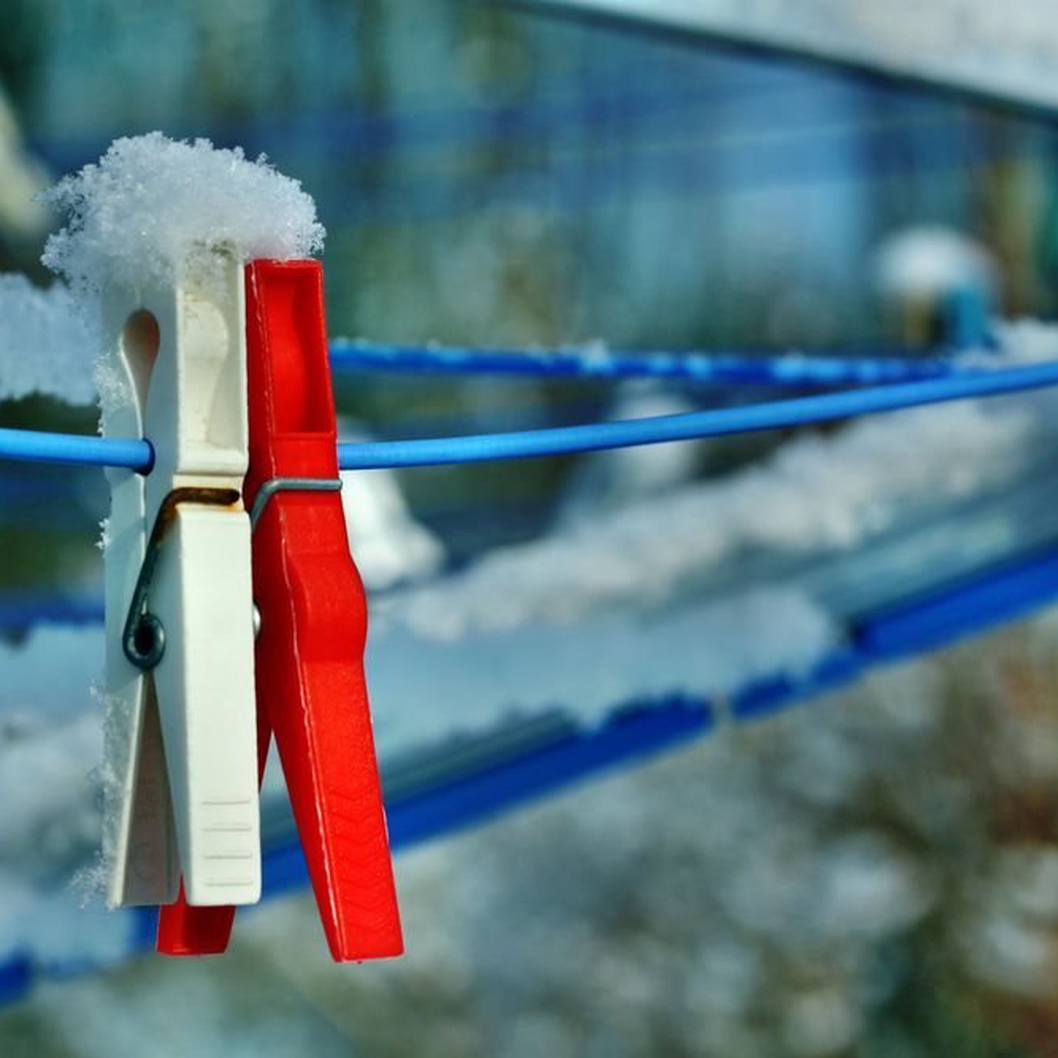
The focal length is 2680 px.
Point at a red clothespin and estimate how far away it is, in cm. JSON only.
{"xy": [306, 632], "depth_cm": 29.2}
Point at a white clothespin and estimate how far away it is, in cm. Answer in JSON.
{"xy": [180, 600], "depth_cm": 28.8}
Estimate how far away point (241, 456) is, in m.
0.292
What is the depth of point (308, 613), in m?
0.292
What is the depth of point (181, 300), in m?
0.291
